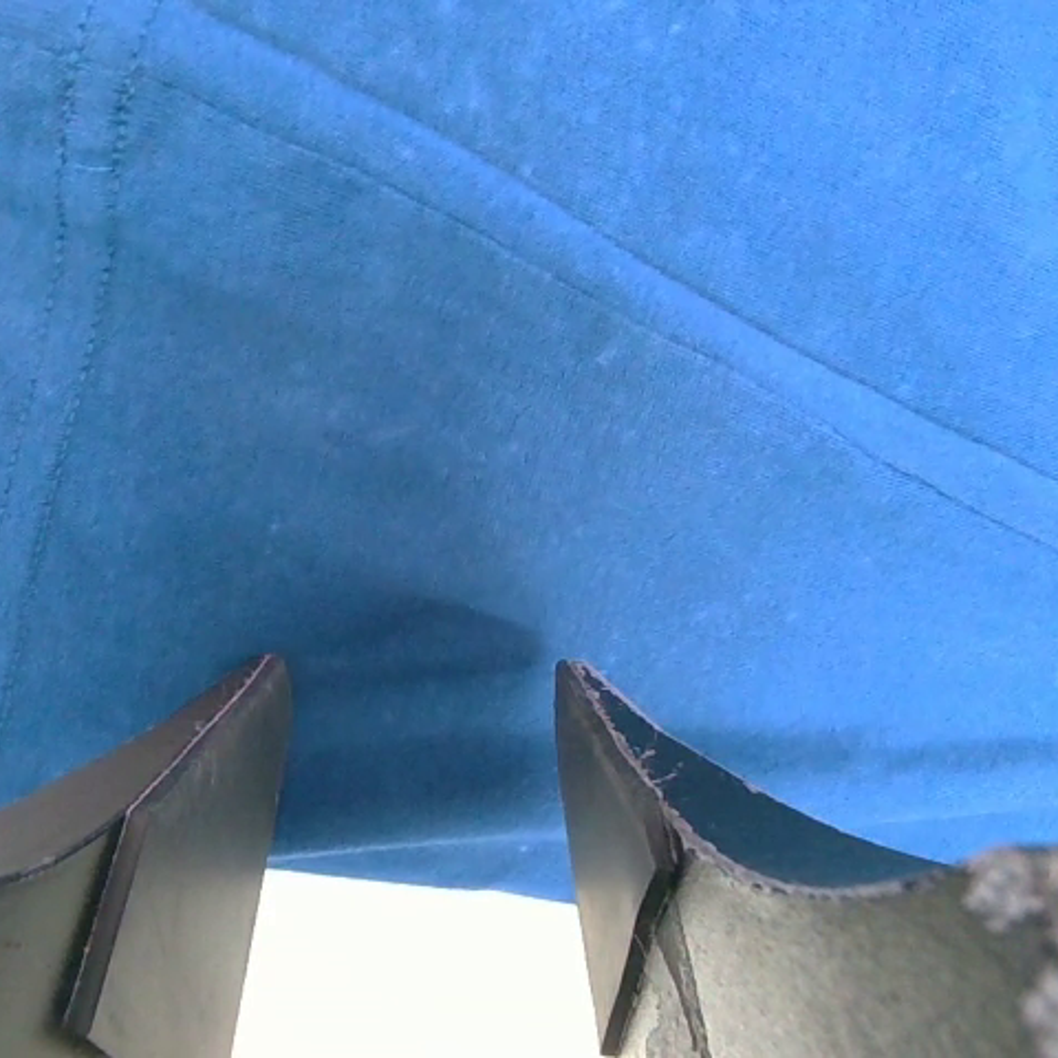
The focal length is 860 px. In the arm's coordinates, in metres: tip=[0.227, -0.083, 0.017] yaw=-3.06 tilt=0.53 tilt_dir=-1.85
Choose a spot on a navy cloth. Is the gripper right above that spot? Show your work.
Navy cloth: pixel (430, 351)
Spot straight below the gripper: (412, 658)
Gap right in the picture ≈ 0.004 m
Gap up in the picture ≈ 0.054 m
Picture right, in the arm's axes = (cos(yaw), sin(yaw)) = (cos(-3.06), sin(-3.06)) = (-0.997, -0.082)
Picture up, in the arm's axes = (-sin(yaw), cos(yaw)) = (0.082, -0.997)
Move = gap right * picture right + gap up * picture up = 0.004 * (-0.997, -0.082) + 0.054 * (0.082, -0.997) = (0.000, -0.054) m
Target = tip + move = (0.227, -0.083) + (0.000, -0.054) = (0.227, -0.137) m
Distance to move = sqrt(0.000^2 + (-0.054)^2) = 0.054 m
Lined up (within 0.02 m)? 0.054 >= 0.02, so no
